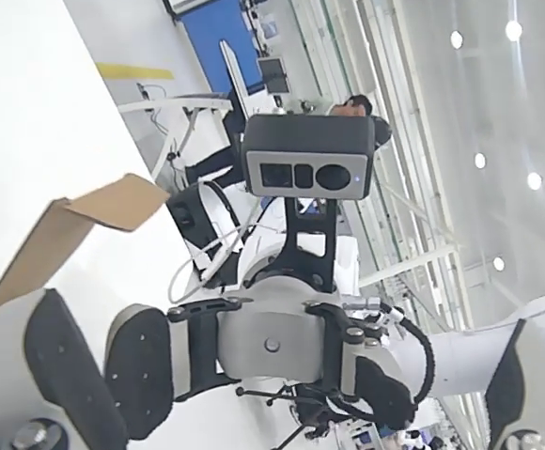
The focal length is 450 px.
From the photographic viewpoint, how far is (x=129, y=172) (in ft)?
2.240

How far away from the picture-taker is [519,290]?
640.7 centimetres

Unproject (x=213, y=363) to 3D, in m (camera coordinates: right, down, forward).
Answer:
(-0.031, 0.073, 0.233)

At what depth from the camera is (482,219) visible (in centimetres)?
659.2

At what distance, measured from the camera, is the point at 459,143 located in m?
6.495

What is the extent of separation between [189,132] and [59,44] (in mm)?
2859

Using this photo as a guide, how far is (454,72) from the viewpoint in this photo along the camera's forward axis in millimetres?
6323

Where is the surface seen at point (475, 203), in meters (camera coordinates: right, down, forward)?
(2.985, -0.322, 6.578)

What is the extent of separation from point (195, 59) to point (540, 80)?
12.999ft

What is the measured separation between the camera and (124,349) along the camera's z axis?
185 mm

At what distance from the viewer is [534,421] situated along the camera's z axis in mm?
82

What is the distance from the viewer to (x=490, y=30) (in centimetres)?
561.7

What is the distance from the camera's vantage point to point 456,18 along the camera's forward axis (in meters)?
6.102

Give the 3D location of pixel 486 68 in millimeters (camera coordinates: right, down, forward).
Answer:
(2714, -1988, 5912)

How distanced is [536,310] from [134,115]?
2.908m

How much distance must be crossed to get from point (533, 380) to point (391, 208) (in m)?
6.795
